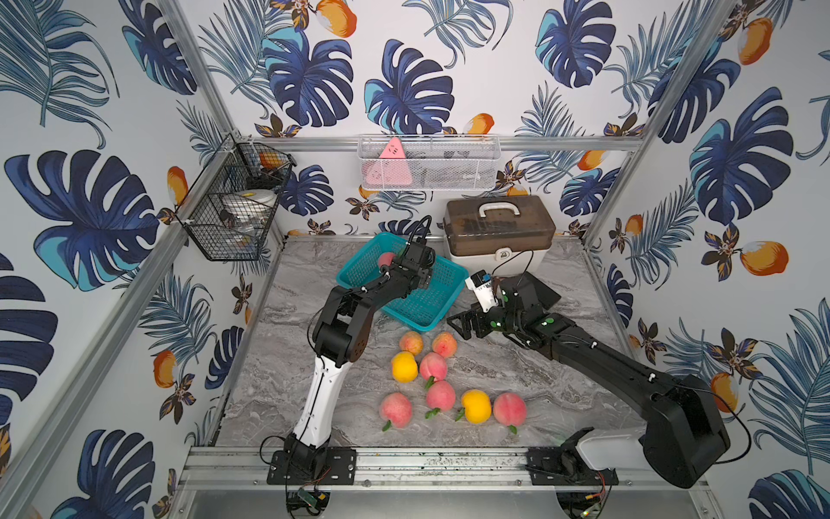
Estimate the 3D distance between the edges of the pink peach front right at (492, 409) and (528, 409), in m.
0.09
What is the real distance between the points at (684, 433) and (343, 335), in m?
0.53
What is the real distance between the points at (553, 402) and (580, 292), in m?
0.41
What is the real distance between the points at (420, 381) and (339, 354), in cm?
35.8
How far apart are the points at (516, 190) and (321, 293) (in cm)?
74.8
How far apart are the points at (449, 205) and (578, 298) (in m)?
0.53
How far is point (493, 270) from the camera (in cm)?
75.6
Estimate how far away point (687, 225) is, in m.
0.80
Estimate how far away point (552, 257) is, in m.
1.18
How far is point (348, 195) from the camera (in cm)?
113.4
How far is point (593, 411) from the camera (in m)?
0.84
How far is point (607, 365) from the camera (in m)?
0.51
